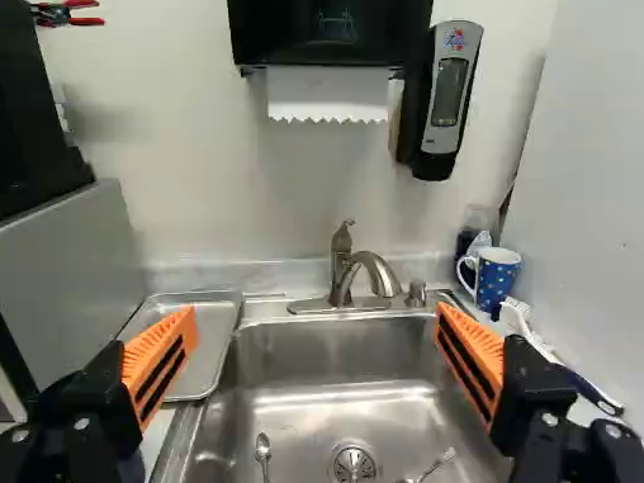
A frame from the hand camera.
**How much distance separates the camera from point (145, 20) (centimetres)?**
roughly 57.7 cm

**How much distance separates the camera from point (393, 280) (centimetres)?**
roughly 52.1 cm

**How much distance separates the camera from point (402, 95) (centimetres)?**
roughly 67.7 cm

